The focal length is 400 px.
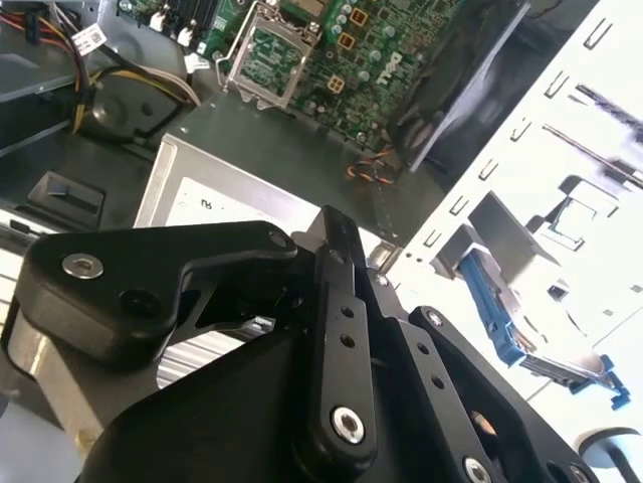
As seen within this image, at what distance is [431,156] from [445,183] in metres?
0.017

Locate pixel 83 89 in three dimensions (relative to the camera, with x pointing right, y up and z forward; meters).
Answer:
(-0.168, 0.107, 0.279)

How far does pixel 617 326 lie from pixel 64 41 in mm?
626

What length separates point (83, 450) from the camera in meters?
0.060

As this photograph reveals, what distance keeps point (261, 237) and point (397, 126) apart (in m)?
0.186

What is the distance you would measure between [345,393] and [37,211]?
0.229 meters

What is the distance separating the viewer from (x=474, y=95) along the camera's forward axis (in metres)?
0.189

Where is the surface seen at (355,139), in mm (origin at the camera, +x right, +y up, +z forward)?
(30, 88, 345)

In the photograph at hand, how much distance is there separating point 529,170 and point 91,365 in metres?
0.385

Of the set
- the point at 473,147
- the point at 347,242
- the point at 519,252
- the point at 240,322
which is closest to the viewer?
the point at 240,322

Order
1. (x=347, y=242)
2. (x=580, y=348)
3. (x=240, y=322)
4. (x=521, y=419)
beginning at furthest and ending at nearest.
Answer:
(x=580, y=348)
(x=347, y=242)
(x=240, y=322)
(x=521, y=419)

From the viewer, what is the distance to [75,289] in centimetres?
6.6

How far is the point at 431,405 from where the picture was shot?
72 millimetres

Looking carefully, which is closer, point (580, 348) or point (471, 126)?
point (471, 126)

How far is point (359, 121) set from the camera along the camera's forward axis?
337 millimetres

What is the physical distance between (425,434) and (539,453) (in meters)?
0.026

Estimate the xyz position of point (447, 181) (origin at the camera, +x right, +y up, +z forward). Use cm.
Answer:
(6.6, 3.1, 20.6)

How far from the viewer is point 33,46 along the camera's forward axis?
0.285 meters

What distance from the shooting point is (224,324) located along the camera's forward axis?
0.334ft

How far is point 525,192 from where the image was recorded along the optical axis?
37.4 centimetres

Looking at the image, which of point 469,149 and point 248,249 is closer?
point 248,249

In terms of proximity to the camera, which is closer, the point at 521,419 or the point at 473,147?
the point at 521,419

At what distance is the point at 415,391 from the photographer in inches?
3.06
